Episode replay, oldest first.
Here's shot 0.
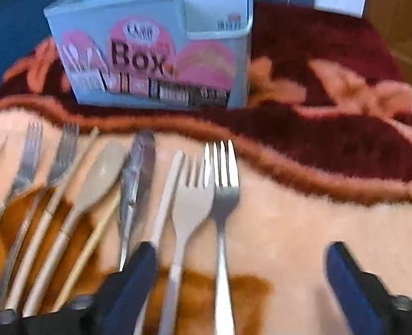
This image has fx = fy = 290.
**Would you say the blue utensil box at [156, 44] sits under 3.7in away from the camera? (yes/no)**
no

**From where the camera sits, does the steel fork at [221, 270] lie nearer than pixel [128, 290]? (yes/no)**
no

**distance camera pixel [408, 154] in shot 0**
7.5in

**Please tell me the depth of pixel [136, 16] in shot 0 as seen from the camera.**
7.6in

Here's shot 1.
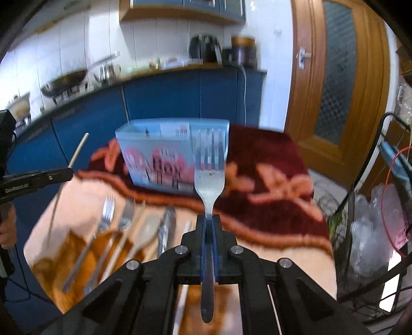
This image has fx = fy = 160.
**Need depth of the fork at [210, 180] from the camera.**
5.4in

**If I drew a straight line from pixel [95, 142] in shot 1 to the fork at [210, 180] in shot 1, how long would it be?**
29.8in

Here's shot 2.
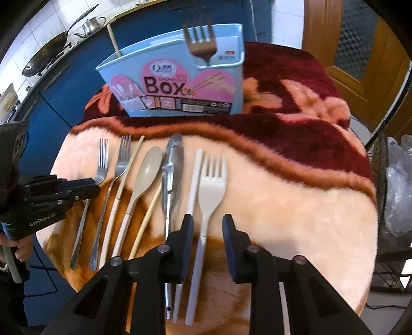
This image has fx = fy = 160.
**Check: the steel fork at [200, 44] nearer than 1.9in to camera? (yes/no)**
no

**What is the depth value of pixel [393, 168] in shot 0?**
7.2in

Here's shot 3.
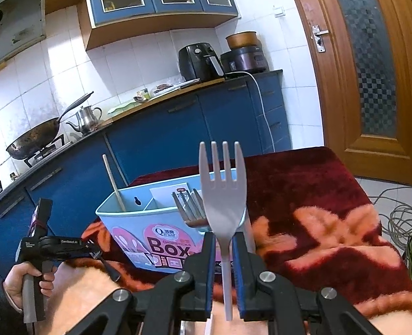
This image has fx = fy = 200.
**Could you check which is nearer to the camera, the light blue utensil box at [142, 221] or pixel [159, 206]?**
the light blue utensil box at [142, 221]

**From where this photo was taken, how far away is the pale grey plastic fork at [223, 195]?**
5.3in

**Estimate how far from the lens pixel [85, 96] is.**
29.7in

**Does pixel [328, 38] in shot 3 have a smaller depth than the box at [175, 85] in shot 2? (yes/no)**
no

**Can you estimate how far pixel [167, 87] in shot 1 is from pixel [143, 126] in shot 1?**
23.9in

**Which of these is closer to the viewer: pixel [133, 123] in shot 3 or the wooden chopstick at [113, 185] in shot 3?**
the wooden chopstick at [113, 185] in shot 3

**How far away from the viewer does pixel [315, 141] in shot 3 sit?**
53.7in

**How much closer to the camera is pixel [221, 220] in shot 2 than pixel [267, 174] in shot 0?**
2.3in

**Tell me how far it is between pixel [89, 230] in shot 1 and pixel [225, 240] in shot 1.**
9.8in

